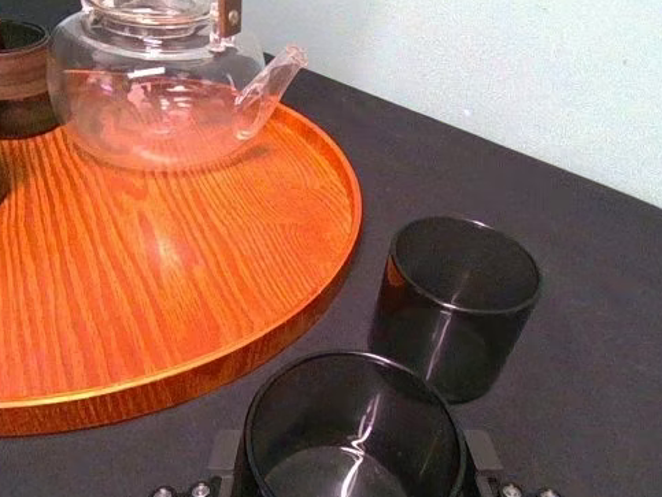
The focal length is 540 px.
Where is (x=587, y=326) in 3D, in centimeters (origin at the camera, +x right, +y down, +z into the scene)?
(14.0, 4.3, 29.1)

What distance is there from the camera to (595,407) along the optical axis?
0.805 feet

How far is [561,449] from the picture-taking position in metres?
0.225

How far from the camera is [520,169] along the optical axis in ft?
1.420

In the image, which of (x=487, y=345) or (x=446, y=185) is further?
(x=446, y=185)

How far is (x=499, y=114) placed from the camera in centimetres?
47.0

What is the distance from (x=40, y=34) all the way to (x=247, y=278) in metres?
0.241

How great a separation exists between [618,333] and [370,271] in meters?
0.140

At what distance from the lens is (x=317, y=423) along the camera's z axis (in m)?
0.193

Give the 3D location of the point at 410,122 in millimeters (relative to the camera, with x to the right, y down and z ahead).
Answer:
(70, -110, 483)

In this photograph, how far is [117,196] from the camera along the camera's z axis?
33.6 cm

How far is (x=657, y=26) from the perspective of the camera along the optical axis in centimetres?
37.8

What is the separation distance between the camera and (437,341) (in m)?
0.219

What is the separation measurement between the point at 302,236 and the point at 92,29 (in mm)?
180

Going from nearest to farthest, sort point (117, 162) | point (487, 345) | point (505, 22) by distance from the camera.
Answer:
point (487, 345) < point (117, 162) < point (505, 22)

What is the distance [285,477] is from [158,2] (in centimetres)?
28.6

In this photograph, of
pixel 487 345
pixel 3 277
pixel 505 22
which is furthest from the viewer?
pixel 505 22

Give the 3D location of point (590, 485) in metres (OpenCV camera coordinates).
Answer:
(0.106, 0.097, 0.212)

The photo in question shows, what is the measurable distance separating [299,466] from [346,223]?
17.6 cm

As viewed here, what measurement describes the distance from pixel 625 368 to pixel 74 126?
351 millimetres

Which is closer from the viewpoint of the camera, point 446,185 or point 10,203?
point 10,203

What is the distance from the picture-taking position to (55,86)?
34.5cm
